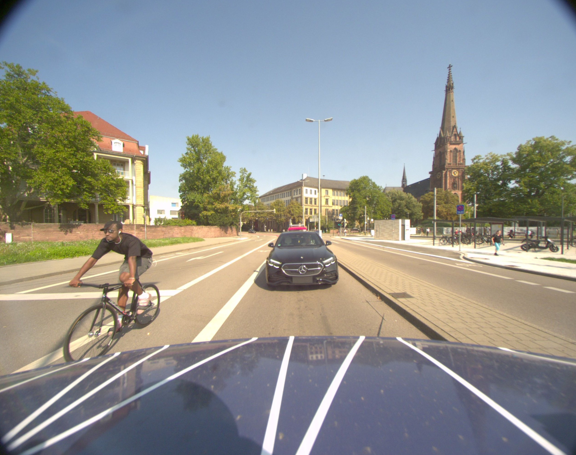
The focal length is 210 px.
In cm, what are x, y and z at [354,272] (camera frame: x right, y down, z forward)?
(229, 156, 708)

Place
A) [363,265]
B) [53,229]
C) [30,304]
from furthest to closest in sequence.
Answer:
[53,229], [363,265], [30,304]

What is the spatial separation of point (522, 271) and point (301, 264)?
28.7 ft

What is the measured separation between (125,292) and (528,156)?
2551 inches

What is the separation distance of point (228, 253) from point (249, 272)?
25.3 ft

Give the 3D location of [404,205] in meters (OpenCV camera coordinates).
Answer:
(40.39, -7.64, 71.81)

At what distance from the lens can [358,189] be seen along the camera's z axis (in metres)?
75.0

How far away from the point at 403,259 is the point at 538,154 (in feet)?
180

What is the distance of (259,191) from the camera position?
47.6m

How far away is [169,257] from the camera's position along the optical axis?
45.8 ft

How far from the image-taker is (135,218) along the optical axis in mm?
39867

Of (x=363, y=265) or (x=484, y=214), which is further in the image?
(x=484, y=214)

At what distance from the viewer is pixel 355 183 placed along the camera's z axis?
7517 cm

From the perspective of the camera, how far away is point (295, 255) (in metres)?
5.66

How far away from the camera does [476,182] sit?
49991 mm

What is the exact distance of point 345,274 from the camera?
7168 millimetres

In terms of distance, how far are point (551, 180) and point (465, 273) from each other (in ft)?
183

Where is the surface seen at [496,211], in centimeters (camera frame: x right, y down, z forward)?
(4924, -365, 4835)

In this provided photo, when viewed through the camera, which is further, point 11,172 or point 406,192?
point 406,192

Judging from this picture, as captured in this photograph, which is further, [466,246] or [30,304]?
[466,246]

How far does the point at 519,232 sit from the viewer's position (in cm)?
3532

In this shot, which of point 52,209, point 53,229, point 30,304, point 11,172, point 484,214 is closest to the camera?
point 30,304

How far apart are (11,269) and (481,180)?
72.8 meters
